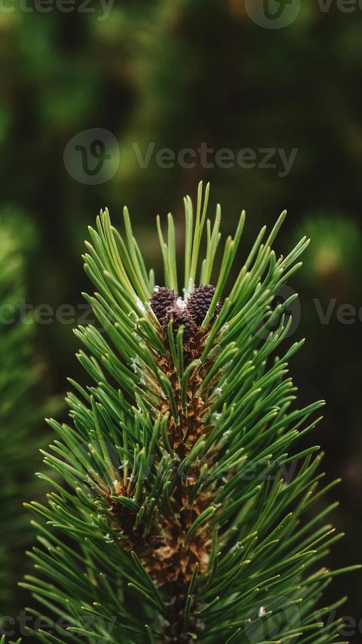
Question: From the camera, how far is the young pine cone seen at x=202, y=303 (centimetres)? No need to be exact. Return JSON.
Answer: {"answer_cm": 29}

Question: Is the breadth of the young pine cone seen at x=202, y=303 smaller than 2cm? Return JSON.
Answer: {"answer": true}

